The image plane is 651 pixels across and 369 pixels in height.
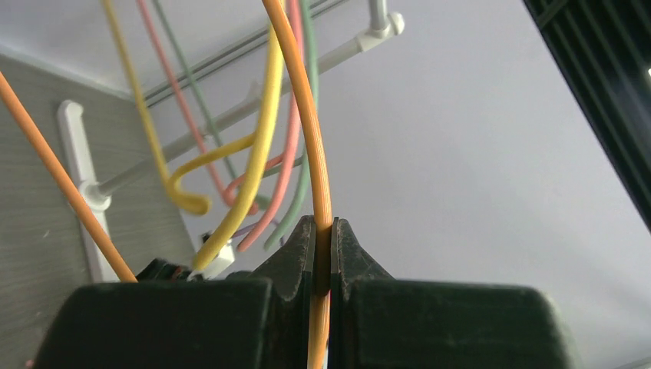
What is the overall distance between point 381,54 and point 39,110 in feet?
2.223

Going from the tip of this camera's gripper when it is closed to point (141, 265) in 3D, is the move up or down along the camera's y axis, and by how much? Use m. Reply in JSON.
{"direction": "down", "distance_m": 0.127}

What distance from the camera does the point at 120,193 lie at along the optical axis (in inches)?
25.07

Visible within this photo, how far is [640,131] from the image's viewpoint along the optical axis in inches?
75.11

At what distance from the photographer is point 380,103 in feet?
2.544

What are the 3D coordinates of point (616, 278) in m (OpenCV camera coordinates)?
(0.608, 0.192, 0.685)

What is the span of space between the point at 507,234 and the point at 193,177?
753 millimetres

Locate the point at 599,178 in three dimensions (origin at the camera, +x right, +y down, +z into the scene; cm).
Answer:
(58.5, -1.7, 70.0)

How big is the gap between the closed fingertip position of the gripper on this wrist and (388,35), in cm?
36.3

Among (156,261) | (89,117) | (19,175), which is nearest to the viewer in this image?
(156,261)

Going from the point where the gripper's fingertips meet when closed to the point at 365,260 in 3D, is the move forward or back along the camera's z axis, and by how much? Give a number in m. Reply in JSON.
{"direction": "back", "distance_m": 0.056}

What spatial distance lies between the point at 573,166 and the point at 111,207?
935 mm

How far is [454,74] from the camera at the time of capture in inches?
29.73

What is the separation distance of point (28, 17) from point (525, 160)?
0.956 meters

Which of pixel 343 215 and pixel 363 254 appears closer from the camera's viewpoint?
pixel 363 254

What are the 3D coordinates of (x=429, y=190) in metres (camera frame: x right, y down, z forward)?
(0.237, 0.008, 0.751)

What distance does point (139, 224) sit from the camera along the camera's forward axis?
648 mm

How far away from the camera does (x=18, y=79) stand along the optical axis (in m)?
0.536

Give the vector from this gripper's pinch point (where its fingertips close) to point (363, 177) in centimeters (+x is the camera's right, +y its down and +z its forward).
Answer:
(9.2, -3.8, 62.3)

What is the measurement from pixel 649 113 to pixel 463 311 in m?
2.581

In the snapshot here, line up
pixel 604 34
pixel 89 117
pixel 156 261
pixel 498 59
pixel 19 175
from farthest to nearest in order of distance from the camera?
pixel 604 34
pixel 498 59
pixel 89 117
pixel 19 175
pixel 156 261

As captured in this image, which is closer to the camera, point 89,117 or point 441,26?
point 89,117

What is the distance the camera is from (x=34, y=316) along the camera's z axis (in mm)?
409

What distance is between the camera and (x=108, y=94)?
728mm

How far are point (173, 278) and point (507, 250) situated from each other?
66.5 centimetres

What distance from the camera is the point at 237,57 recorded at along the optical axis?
822 millimetres

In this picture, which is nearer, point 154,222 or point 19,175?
point 19,175
